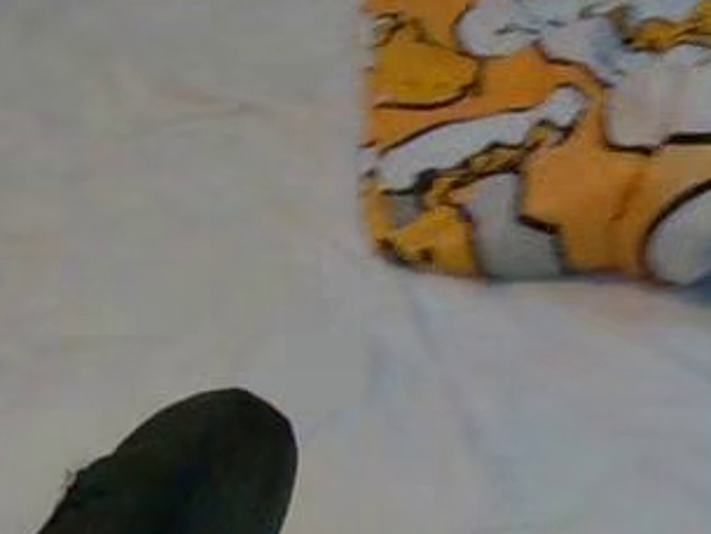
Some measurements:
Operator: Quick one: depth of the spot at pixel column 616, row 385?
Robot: 38.7 cm.
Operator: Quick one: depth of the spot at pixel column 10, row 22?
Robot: 99.8 cm.
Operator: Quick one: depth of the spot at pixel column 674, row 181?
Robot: 40.3 cm.
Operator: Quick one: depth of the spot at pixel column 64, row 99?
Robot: 80.2 cm.
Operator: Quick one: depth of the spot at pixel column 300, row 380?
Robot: 43.6 cm.
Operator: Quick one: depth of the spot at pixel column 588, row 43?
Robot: 64.1 cm.
